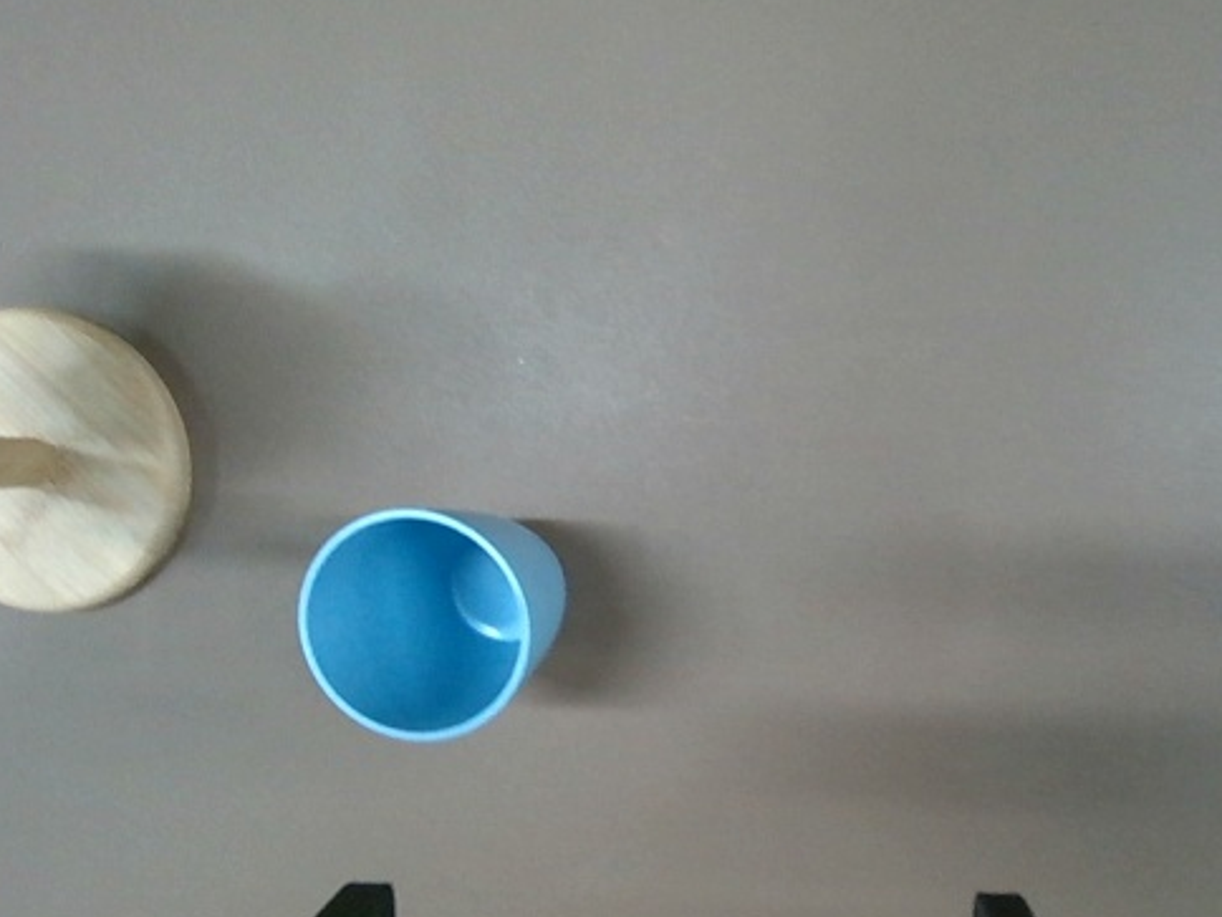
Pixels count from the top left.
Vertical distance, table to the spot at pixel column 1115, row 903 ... 0.0 cm.
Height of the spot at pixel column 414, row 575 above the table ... 3.0 cm.
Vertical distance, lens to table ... 41.6 cm.
